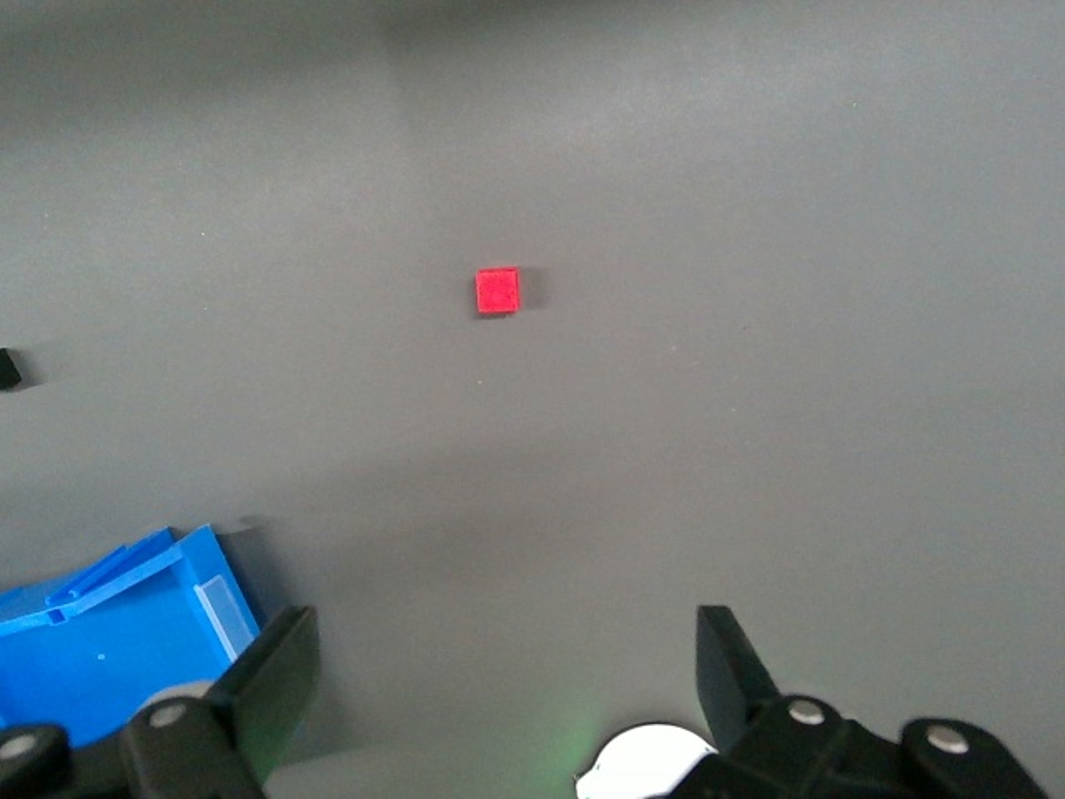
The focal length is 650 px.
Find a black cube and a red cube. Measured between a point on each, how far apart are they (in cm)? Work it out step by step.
Black cube: pixel (9, 367), depth ≈ 63.5 cm
Red cube: pixel (495, 290), depth ≈ 57.8 cm
Gap across the image ≈ 49.2 cm
Depth gap = 63.5 - 57.8 = 5.7 cm
Straight-line distance = √(gap across the image² + depth gap²) = √(49.2² + 5.7²) = 49.5 cm
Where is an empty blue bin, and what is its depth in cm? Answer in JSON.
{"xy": [115, 616], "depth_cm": 70.3}
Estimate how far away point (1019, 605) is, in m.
0.69
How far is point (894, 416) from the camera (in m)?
0.63
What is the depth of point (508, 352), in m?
0.62
